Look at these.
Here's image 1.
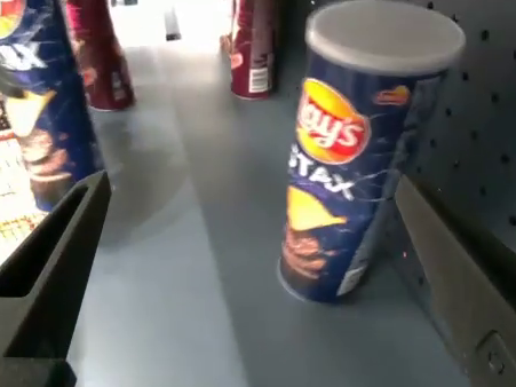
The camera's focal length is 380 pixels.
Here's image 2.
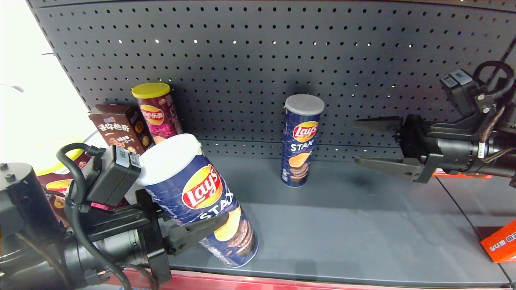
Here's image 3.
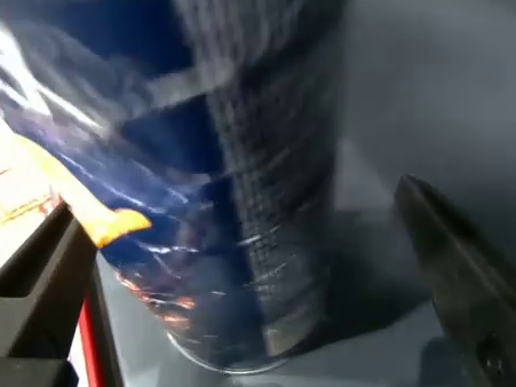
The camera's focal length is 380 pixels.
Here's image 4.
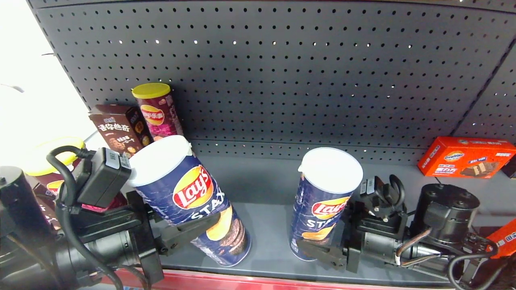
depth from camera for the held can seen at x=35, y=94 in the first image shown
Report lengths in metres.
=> 0.241 metres
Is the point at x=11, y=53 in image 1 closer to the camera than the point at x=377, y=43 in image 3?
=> yes
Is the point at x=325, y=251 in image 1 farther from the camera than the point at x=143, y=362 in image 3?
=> yes
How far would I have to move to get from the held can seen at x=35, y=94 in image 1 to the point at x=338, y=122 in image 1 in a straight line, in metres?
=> 0.198 metres
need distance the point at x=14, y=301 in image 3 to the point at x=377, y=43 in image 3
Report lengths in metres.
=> 0.265 metres
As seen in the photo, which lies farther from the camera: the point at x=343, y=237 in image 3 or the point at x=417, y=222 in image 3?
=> the point at x=343, y=237 in image 3
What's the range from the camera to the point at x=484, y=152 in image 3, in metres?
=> 0.197 metres
